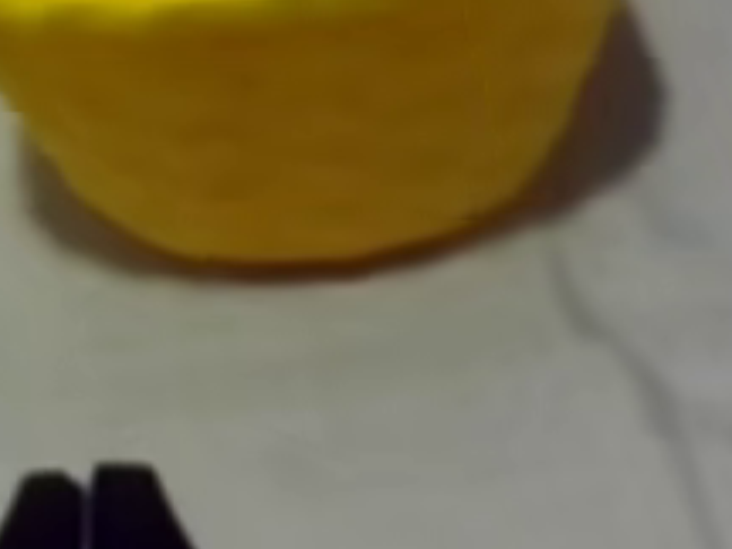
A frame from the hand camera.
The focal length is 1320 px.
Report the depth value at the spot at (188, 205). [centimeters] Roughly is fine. 32 centimeters, roughly.
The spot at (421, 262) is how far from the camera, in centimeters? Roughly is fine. Estimated at 35 centimeters.
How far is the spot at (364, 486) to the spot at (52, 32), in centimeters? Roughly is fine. Around 13 centimeters.
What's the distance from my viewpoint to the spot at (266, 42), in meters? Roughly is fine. That's 0.27 meters.
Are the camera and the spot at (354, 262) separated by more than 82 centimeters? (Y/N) N
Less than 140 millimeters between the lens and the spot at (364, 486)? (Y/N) N
